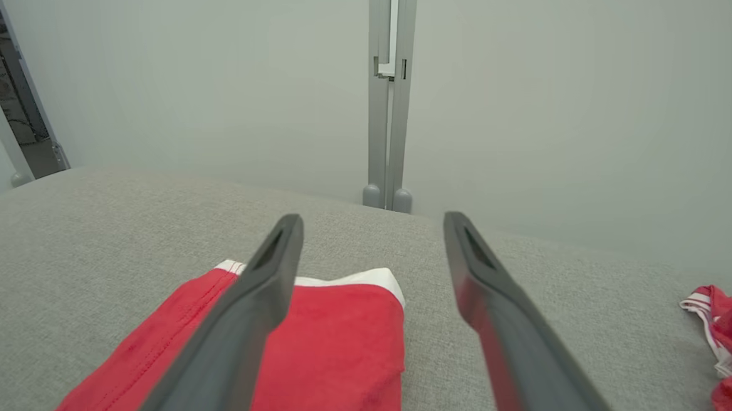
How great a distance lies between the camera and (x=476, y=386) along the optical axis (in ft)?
0.77

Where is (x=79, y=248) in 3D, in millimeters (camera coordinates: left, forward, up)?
(292, 350, -44)

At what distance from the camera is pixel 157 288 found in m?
0.30

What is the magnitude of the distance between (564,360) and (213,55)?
0.83 metres

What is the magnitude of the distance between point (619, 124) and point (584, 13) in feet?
0.60

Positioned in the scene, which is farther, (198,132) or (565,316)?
(198,132)

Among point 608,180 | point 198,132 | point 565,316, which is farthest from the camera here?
point 198,132

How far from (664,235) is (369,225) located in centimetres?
57.3

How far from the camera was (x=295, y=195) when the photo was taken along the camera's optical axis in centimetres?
46.8

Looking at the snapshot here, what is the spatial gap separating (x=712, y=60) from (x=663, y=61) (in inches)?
2.43

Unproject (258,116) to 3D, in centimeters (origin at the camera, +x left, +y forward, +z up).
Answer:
(23.6, 77.2, 19.6)

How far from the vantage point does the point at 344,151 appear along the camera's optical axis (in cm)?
75.0

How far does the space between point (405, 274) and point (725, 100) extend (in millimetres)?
572

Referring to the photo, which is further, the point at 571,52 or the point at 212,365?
the point at 571,52

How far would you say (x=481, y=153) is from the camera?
659mm

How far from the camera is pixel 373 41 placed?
24.54 inches

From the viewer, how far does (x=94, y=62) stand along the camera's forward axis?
0.84 meters

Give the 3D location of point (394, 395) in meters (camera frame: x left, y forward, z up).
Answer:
(-0.016, 0.200, -0.107)

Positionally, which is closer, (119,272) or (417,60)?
(119,272)

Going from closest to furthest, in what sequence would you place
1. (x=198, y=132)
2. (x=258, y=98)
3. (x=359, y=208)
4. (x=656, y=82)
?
(x=359, y=208) < (x=656, y=82) < (x=258, y=98) < (x=198, y=132)

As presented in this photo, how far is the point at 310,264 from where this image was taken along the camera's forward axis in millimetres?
334

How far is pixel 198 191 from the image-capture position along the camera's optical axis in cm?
46.5

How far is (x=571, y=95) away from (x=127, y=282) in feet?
2.14
